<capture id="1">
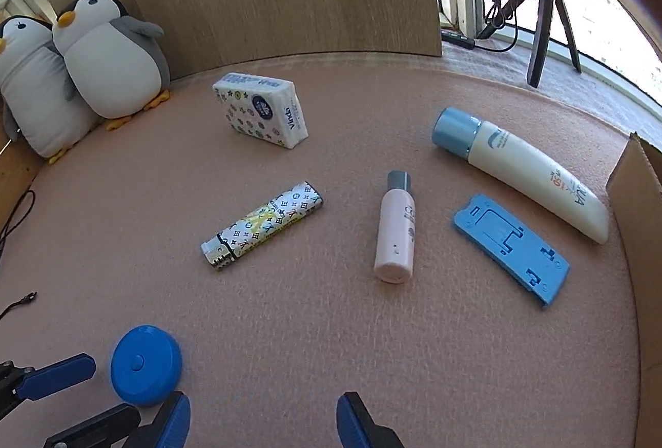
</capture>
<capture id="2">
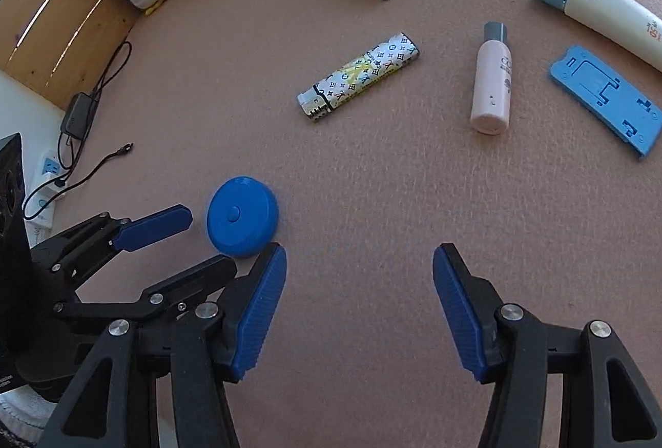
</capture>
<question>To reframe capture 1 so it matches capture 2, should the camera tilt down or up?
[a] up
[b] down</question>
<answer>[b]</answer>
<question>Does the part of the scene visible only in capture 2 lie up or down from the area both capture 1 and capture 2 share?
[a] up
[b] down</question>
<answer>[b]</answer>
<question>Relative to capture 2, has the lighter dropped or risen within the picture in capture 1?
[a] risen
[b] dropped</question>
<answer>[b]</answer>
